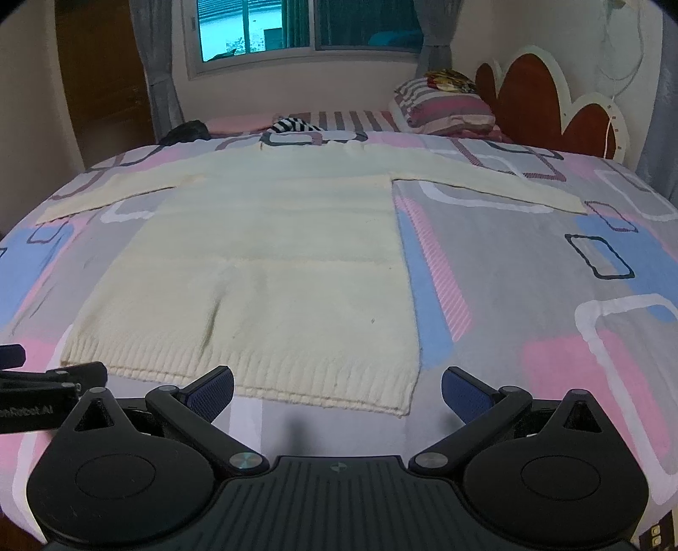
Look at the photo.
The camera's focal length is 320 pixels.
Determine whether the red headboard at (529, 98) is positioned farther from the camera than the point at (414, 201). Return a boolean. True
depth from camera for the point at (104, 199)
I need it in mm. Approx. 493 millimetres.
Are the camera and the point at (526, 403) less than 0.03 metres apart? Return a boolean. False
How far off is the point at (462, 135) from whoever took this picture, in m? Approx. 1.404 metres.
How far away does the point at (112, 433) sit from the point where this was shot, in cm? Approx. 5.4 centimetres.
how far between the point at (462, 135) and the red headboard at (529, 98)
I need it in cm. Approx. 46.2 centimetres.
